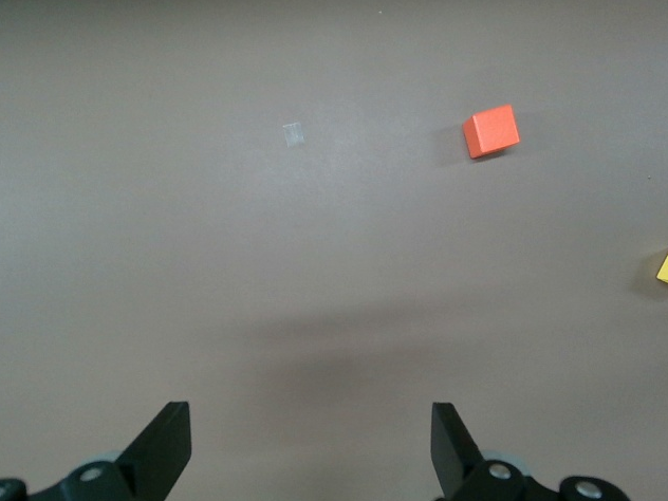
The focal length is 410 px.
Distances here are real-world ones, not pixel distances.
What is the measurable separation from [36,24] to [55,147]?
0.161 meters

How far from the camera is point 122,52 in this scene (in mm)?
556

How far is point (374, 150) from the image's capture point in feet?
1.828

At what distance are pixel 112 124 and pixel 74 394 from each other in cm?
39.4

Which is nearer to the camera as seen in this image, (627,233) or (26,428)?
(627,233)

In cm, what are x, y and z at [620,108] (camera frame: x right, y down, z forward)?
(38.5, -19.1, 54.4)

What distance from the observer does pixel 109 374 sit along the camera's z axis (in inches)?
23.31

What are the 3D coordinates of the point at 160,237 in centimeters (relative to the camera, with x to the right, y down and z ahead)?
(-24.3, -1.8, 57.4)

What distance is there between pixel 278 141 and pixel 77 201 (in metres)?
0.295

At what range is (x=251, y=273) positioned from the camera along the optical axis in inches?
22.62

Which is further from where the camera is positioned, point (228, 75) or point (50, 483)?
point (50, 483)

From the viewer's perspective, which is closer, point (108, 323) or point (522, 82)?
point (522, 82)

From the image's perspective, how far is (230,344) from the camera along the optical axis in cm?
58.3

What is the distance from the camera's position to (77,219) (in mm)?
576

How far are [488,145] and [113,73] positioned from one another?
507 mm

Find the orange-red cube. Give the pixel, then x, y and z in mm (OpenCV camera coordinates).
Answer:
(493,131), at (198, -148, 508)

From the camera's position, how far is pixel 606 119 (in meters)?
0.545

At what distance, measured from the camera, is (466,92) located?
548 mm
